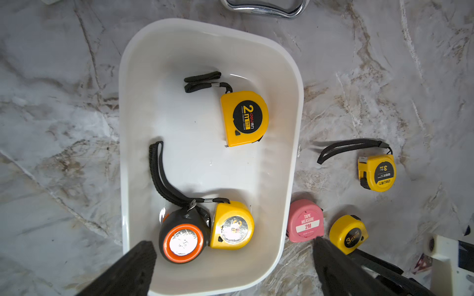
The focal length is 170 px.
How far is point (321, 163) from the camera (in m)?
0.25
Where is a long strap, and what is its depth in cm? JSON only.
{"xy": [351, 144], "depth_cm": 26.9}
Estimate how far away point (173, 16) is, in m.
0.18
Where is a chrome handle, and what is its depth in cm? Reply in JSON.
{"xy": [262, 10], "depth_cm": 19.6}
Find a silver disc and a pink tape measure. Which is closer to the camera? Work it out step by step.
Silver disc: pixel (232, 225), depth ≈ 21.2 cm
Pink tape measure: pixel (305, 222), depth ≈ 24.9 cm
Depths: 21.2 < 24.9
Closer: silver disc
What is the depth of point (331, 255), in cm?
7.8
